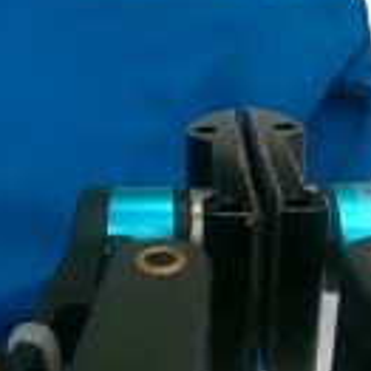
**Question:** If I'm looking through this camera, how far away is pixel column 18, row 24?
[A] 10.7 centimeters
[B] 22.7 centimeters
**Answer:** [B]

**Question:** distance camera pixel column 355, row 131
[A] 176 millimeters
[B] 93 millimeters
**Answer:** [A]

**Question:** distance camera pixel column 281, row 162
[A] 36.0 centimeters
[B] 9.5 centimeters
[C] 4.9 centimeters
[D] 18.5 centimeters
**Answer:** [B]

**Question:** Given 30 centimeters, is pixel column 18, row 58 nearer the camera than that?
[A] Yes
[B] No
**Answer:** [A]

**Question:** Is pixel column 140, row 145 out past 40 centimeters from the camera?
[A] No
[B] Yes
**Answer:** [A]

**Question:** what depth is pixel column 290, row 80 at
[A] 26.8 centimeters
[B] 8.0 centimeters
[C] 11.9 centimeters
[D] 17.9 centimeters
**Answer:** [D]

